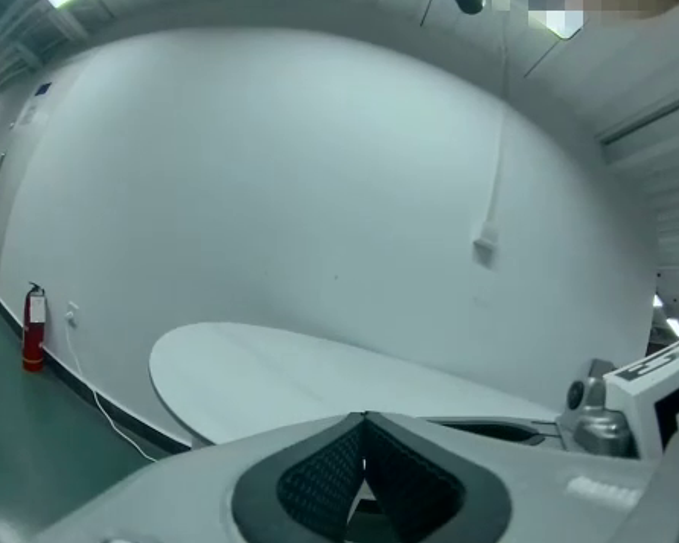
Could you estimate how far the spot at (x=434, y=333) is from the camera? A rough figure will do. 81 centimeters.
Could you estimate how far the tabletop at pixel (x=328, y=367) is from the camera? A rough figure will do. 50 centimeters.
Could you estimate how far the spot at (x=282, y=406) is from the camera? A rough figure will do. 28 centimeters.
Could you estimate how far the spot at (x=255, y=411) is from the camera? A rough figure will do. 25 centimeters.
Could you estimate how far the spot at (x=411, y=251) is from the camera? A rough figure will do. 84 centimeters.
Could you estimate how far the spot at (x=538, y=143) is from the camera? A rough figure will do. 92 centimeters.
